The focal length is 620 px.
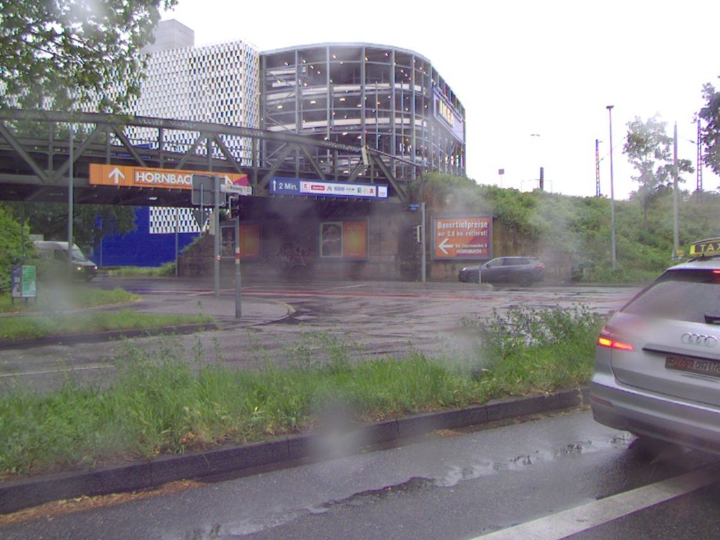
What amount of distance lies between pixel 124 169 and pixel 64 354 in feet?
73.1

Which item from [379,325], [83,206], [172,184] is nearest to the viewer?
[379,325]

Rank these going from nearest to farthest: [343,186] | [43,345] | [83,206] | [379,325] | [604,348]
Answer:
[604,348] → [43,345] → [379,325] → [343,186] → [83,206]

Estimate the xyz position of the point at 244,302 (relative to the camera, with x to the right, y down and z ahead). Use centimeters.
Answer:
(-359, 98, 1900)

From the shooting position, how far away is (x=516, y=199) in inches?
1770

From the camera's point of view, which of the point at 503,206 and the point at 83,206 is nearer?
the point at 503,206

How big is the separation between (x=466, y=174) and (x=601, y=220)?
33.2 feet

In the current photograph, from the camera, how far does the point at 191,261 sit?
158 ft

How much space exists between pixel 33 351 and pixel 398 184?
112ft

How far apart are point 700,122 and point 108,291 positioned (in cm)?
5782

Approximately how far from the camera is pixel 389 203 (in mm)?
44652

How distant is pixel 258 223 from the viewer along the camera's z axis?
46.0 meters

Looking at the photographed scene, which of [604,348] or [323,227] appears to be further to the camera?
[323,227]

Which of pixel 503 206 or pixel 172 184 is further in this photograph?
pixel 503 206

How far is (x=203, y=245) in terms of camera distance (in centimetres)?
4783

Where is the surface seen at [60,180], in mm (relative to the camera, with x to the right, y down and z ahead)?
(-15168, -4362, 29845)

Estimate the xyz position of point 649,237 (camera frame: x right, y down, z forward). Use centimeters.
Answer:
(2082, -235, 4795)

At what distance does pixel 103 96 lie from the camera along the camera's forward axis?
1285 cm

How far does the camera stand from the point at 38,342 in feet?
35.5

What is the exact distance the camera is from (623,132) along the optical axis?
51.0m

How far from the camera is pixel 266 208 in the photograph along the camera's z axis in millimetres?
47310

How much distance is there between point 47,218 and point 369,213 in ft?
120

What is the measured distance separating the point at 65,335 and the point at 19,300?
21.5 feet
